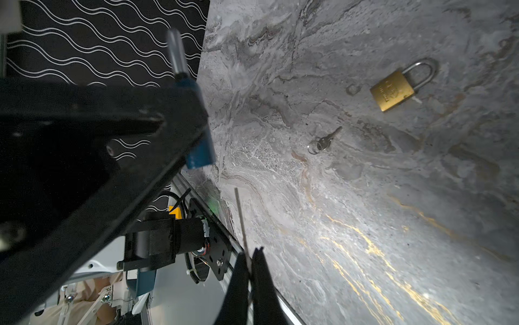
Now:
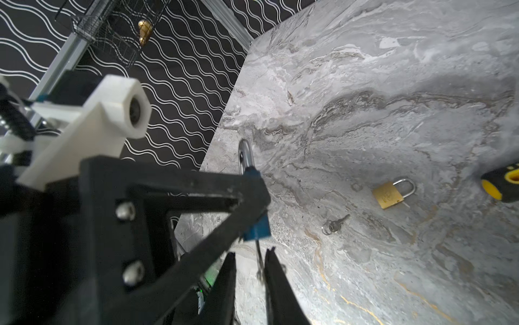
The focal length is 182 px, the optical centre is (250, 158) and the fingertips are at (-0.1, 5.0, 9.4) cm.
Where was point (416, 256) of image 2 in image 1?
[419, 165]
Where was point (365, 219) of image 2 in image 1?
[360, 129]
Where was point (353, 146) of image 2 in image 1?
[352, 31]
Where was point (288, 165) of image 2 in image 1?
[274, 79]
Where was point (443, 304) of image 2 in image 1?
[444, 216]
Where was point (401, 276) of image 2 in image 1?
[396, 190]
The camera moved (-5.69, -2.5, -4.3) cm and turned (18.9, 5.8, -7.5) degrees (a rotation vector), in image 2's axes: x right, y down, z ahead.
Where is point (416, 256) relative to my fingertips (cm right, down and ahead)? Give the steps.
Match in image 1: (419, 165)
Lens distortion: small
Without the rotation = (419, 165) rotated by (-18.9, -5.8, 7.5) degrees = (394, 246)
Shift in x = 394 - 416 = -22 px
Pixels from centre = 394 - 250 = 144 px
Depth = (focal length * move right - pixels from centre * move ahead) / shift = (182 * (-5.69) - 144 * (-4.3)) / (-22) = (-1035.58 - (-619.2)) / (-22) = -416.38 / (-22) = 18.9 cm
Right of the camera: about 17.4 cm
Down from the camera: about 9.6 cm
Offset = (right, down, depth) - fingertips = (17.4, 9.6, 18.9) - (-0.1, 5.0, 9.4) = (17.5, 4.6, 9.5) cm
Between the fingers? no
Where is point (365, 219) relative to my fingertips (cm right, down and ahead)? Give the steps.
Match in image 1: (360, 129)
Lens distortion: small
Without the rotation = (360, 129) rotated by (-18.9, -5.8, 7.5) degrees = (336, 202)
Shift in x = 336 - 365 = -29 px
Pixels from centre = 336 - 250 = 86 px
Depth = (focal length * move right - pixels from centre * move ahead) / shift = (182 * (-5.69) - 86 * (-4.3)) / (-29) = (-1035.58 - (-369.8)) / (-29) = -665.78 / (-29) = 23.0 cm
Right of the camera: about 14.6 cm
Down from the camera: about 7.4 cm
Offset = (right, down, depth) - fingertips = (14.6, 7.4, 23.0) - (-0.1, 5.0, 9.4) = (14.7, 2.4, 13.6) cm
Between the fingers? no
